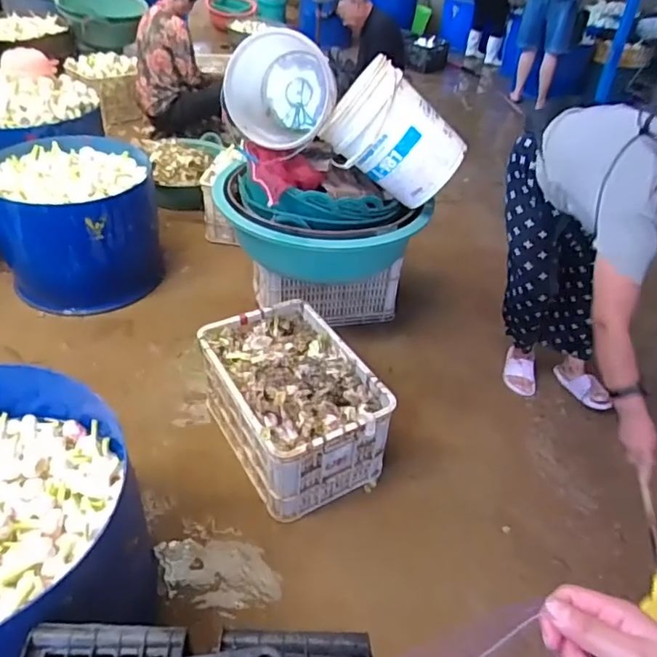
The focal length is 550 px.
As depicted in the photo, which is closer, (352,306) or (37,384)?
(37,384)

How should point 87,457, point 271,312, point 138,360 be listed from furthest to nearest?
point 138,360, point 271,312, point 87,457

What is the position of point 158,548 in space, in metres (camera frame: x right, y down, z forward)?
(-0.407, 0.527, 1.320)

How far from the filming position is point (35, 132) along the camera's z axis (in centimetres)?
221.9

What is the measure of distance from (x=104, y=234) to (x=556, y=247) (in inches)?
57.44

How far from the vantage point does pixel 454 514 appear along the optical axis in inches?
56.53

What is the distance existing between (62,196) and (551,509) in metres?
1.900

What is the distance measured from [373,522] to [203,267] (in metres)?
1.705

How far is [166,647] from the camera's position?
80.1 cm

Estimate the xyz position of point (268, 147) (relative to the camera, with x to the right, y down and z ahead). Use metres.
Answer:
(-0.185, -0.559, 1.698)

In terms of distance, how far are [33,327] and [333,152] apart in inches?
48.13

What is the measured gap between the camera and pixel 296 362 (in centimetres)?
151.2

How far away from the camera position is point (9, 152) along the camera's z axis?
2.106 m

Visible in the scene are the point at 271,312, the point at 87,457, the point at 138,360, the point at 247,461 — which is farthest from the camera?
the point at 138,360

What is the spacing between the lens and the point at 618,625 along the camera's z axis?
0.355 m

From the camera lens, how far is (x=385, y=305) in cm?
206.4

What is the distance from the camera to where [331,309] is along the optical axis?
2.023 meters

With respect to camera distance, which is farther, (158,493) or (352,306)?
(352,306)

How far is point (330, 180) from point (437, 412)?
2.657ft

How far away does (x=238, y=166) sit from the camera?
1884mm

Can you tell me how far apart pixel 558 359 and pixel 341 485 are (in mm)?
889

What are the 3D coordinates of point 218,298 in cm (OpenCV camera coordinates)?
(-56.5, -15.5, 282.4)
